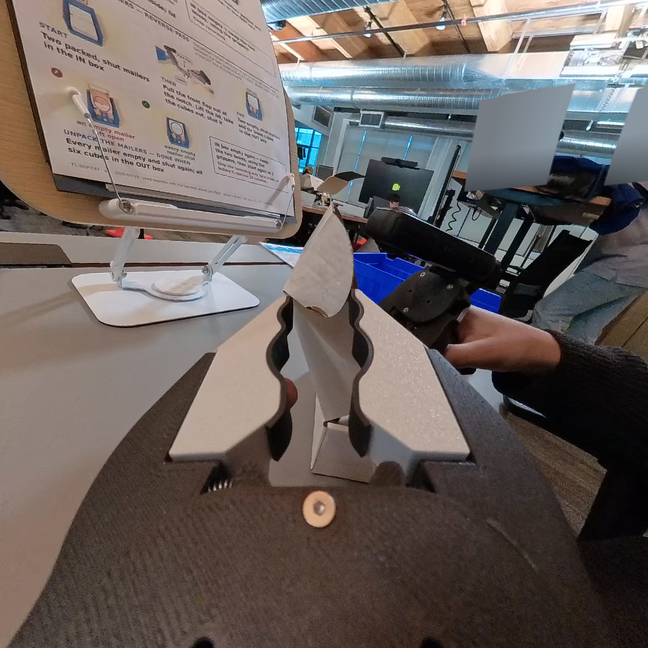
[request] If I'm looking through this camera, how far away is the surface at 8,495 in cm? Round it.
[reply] 16 centimetres
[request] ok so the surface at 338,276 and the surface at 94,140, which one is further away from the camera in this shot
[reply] The surface at 94,140
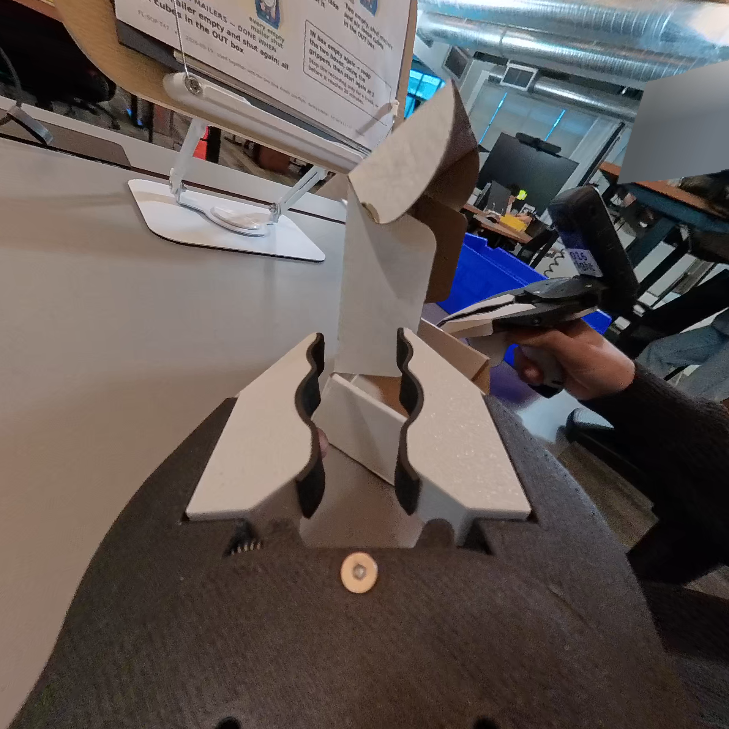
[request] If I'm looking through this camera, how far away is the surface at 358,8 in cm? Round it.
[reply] 32 centimetres
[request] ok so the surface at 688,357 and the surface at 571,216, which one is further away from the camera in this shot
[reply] The surface at 688,357
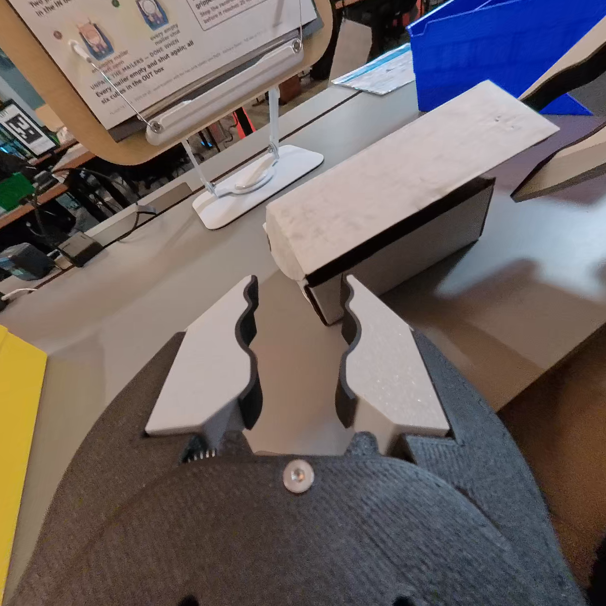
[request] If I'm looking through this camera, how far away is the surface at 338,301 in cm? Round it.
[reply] 19 centimetres
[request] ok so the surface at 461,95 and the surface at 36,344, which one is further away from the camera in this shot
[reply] The surface at 36,344
